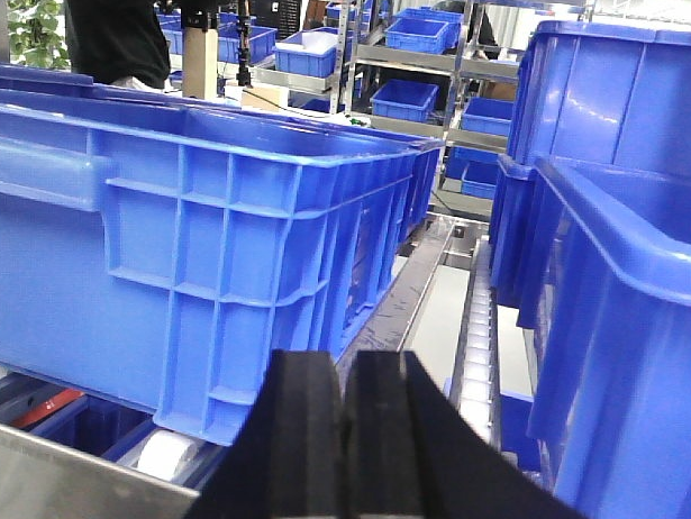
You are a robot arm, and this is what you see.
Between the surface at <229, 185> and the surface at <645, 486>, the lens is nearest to the surface at <645, 486>.
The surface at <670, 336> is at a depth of 18.5 centimeters.
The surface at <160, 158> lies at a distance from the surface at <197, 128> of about 44.8 centimeters.
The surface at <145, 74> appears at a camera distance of 158.6 centimeters.
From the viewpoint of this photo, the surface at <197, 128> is 69.0 centimeters away.
